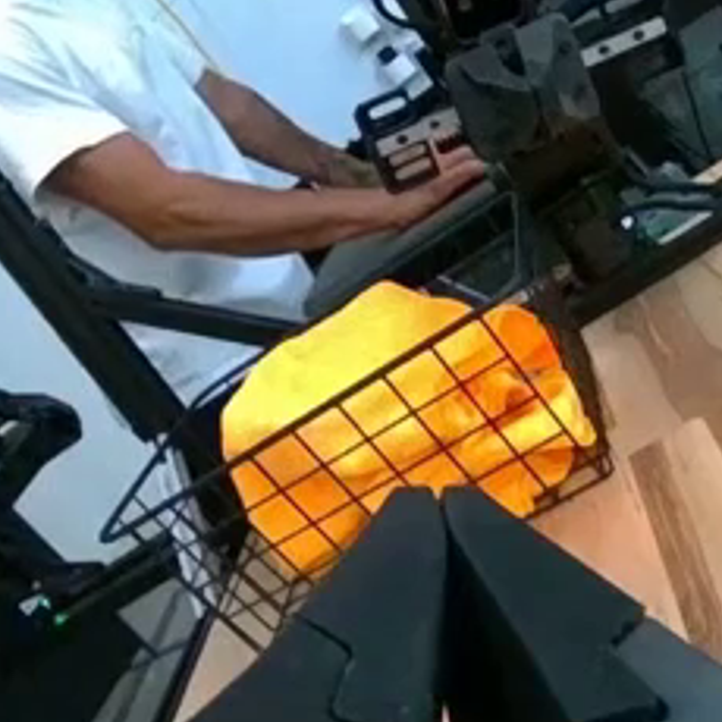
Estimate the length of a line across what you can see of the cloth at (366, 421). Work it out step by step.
Real span ≈ 17.9 cm
Edges: (231, 459), (564, 368)
Span in the image = √((564 − 231)² + (459 − 368)²) = 345 px
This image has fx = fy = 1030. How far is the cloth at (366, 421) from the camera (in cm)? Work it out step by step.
Depth = focal length × real span ÷ span in the image = 1030 × 17.9 ÷ 345 = 53.4 cm
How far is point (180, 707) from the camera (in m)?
0.626
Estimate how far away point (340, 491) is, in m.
0.543
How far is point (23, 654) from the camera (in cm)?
90.4
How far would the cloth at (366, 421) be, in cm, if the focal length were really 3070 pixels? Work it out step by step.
Depth = focal length × real span ÷ span in the image = 3070 × 17.9 ÷ 345 = 159.3 cm
